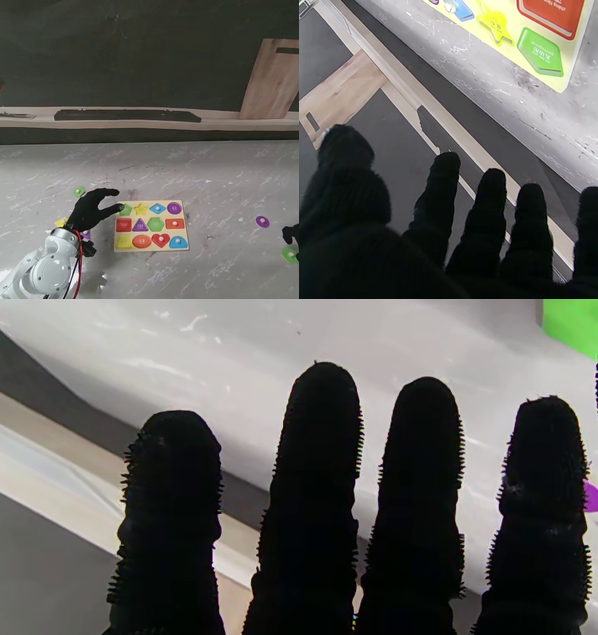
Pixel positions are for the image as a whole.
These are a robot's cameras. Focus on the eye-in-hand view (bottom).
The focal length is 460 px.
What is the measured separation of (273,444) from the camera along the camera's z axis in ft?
1.21

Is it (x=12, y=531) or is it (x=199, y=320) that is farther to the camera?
(x=12, y=531)

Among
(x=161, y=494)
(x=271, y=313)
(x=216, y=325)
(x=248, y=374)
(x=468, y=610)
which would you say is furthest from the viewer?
(x=468, y=610)

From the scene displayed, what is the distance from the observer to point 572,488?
87mm

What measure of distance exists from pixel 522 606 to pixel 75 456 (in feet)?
2.04

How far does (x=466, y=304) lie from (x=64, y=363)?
43.6 centimetres

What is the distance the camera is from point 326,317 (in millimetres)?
165

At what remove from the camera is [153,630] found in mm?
95

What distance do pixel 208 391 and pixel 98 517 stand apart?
13.82 inches

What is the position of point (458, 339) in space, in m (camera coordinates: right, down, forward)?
(0.050, -0.040, 0.136)

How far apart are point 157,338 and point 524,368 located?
0.21 m

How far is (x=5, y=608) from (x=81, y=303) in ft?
1.43

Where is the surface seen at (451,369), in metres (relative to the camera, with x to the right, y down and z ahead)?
(0.054, -0.034, 0.153)

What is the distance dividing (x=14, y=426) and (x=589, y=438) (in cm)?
64.9

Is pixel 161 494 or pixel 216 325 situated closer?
pixel 161 494

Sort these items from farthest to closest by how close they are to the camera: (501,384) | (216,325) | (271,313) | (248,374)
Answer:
(248,374), (216,325), (271,313), (501,384)

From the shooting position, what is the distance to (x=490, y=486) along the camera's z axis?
0.23 meters

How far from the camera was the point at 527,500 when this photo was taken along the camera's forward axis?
0.09 metres

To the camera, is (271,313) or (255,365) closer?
(271,313)

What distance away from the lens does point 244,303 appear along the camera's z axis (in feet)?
0.61

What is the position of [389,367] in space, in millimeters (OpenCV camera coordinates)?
(35, -38, 173)

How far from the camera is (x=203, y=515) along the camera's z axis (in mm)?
103

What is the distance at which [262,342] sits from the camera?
0.687ft
